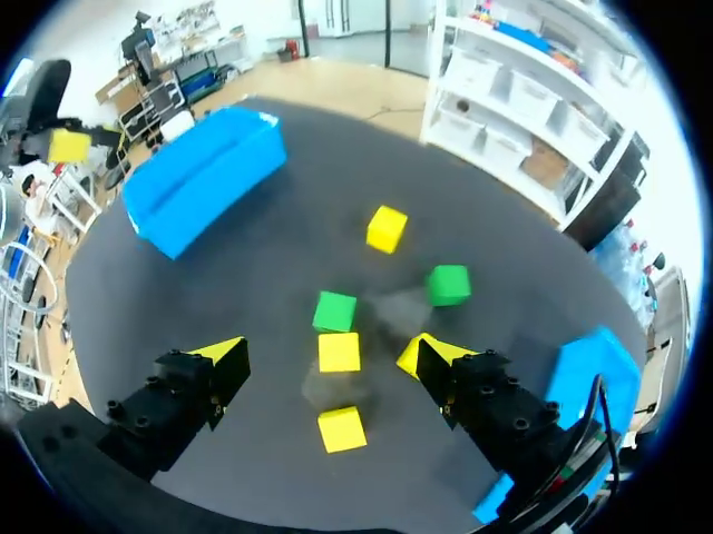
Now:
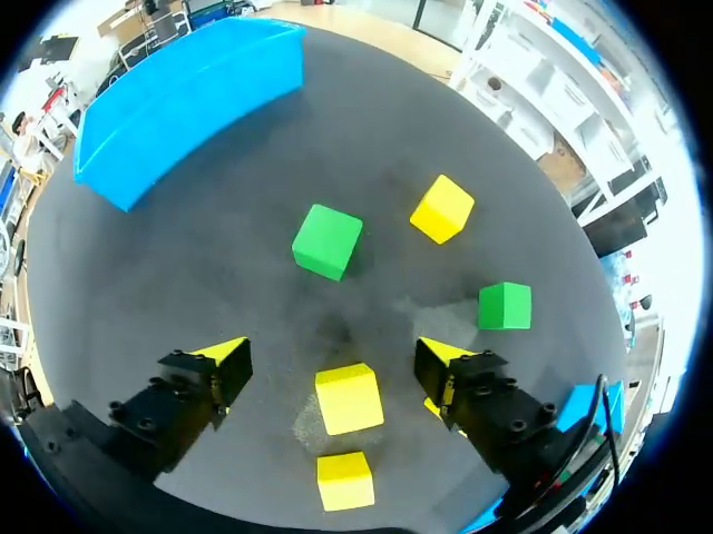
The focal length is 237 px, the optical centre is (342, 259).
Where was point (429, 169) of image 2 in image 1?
[379, 205]
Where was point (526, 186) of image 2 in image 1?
[467, 194]
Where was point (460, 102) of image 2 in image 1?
[406, 144]
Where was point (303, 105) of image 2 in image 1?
[288, 176]
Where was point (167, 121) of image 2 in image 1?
[198, 199]
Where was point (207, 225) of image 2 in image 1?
[236, 266]
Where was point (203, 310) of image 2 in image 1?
[238, 319]
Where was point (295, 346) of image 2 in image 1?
[300, 332]
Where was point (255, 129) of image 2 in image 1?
[258, 200]
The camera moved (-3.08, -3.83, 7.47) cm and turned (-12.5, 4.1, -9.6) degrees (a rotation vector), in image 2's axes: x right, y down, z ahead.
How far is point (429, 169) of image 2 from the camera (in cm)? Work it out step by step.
In image 1: (379, 205)
Lens distortion: too large to triangulate
Depth by eye ≈ 16.9 cm
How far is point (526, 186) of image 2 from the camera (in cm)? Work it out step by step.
In image 1: (467, 194)
Lens distortion: too large to triangulate
Depth by eye ≈ 17.7 cm
